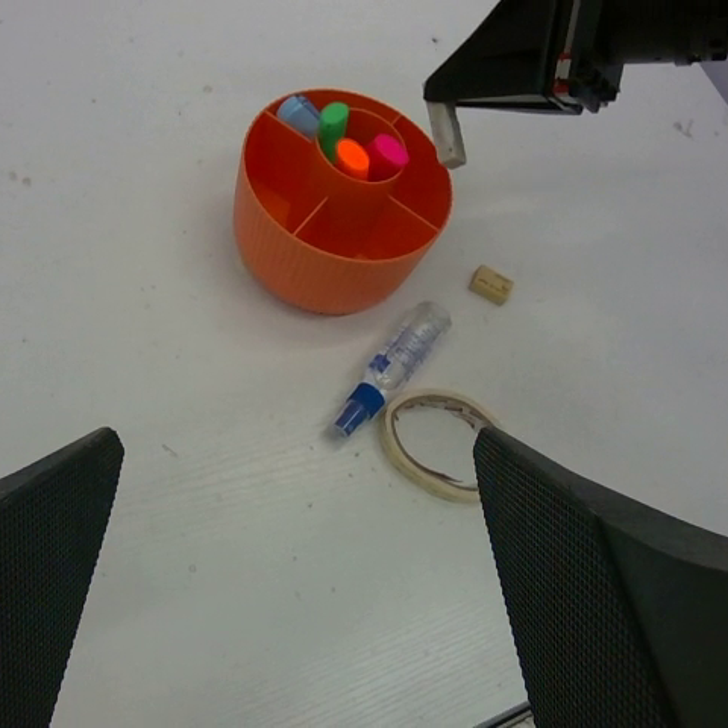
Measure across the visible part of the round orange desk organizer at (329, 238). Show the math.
True span: about 14.3 cm
Edge pixels: (248, 136), (416, 263)
Span in pixels = sqrt((416 - 248)^2 + (263 - 136)^2) = 211 px
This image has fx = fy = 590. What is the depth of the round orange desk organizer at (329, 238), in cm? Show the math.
Distance = focal length * true span / span in pixels = 590 * 14.3 / 211 = 40.0 cm
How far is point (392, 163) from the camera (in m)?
0.369
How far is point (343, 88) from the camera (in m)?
0.565
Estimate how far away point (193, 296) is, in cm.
44.1
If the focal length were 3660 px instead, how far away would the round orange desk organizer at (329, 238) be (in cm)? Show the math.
Distance = focal length * true span / span in pixels = 3660 * 14.3 / 211 = 248.0 cm
